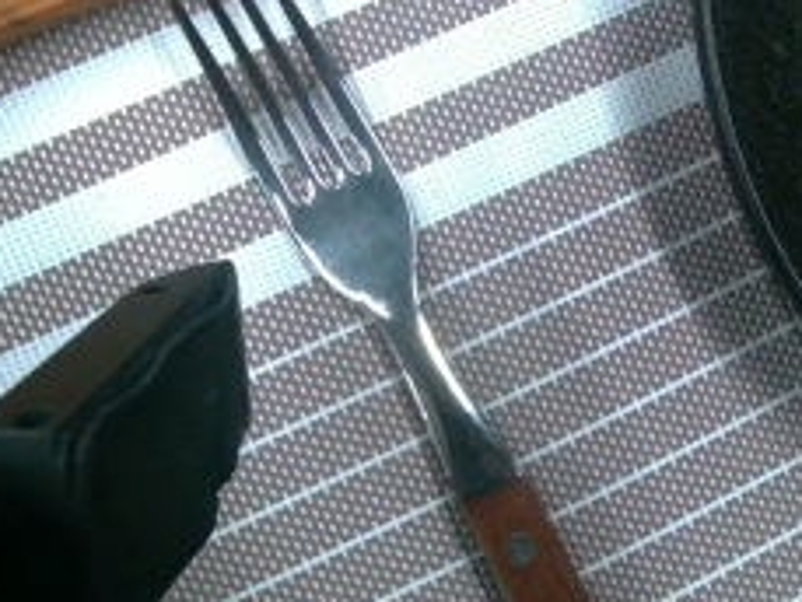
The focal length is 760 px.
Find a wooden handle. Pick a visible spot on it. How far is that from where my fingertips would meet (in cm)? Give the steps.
Where the fingertips would meet: at (555, 306), depth ≈ 11.2 cm
Wooden handle: at (537, 572), depth ≈ 14.3 cm
Ahead = object depth - fingertip depth = 14.3 - 11.2 = 3.1 cm
Right of the fingertips ≈ -0.1 cm
Down from the fingertips ≈ 5.2 cm
Distance = √(ahead² + right² + down²) = √(3.1² + (-0.1)² + 5.2²) = 6.1 cm
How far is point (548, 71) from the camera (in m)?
0.15
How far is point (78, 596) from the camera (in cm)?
6.3
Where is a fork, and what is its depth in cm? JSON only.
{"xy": [344, 218], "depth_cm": 14.8}
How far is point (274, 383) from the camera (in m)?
0.15
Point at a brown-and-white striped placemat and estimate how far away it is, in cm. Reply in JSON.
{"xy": [772, 547], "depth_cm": 15.7}
